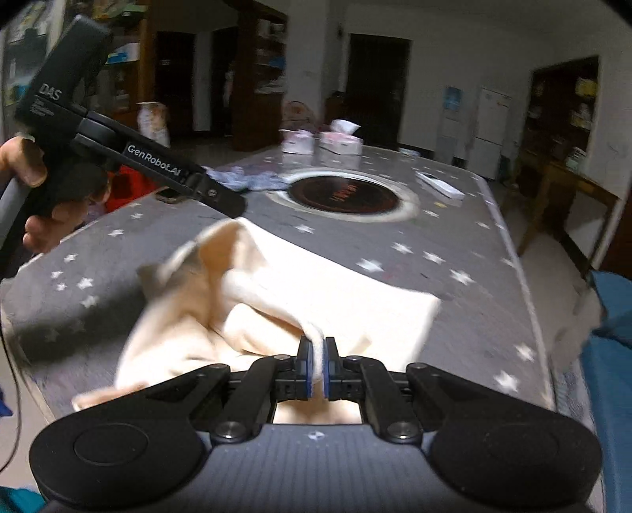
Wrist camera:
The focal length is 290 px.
**Question:** By how much does the camera's distance to the surface at <444, 205> exceed its distance to the cream cloth seen at <316, 292>, in centimeters? Return JSON.
**Answer:** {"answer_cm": 28}

**Question:** So which is further, the surface at <328, 193> or the surface at <243, 139>? Return JSON.
**Answer:** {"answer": "surface at <243, 139>"}

**Question:** Please report the distance between the lens and the surface at <242, 110>. Use centimeters. Return JSON.
**Answer:** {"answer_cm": 347}

**Question:** Tell me how far into the scene the surface at <368, 321> sits, measured from the camera. Use centimeters. Return JSON.
**Answer:** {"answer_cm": 27}

**Question:** The surface at <269, 81> closer than 200 cm to the lens? Return JSON.
**Answer:** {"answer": false}

**Question:** In three-dimensional space, how far apart are the surface at <243, 139> and the cream cloth seen at <316, 292>, in centimeters? Return JSON.
**Answer:** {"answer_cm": 401}

**Question:** How far back from the lens is the surface at <527, 141>, in centimeters? Return JSON.
**Answer:** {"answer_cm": 330}

